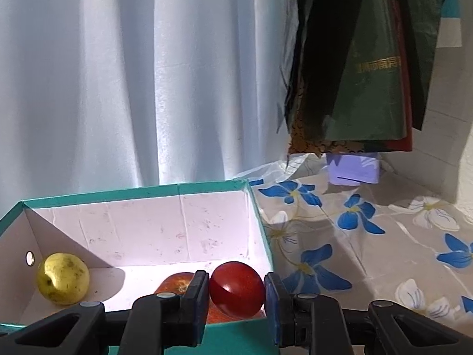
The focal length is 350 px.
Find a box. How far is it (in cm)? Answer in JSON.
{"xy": [133, 237], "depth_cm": 40.2}
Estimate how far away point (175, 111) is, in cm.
53.0
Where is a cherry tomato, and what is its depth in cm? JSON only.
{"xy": [236, 286], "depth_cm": 12.7}
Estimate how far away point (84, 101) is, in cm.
47.9
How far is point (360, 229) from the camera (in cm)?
45.5
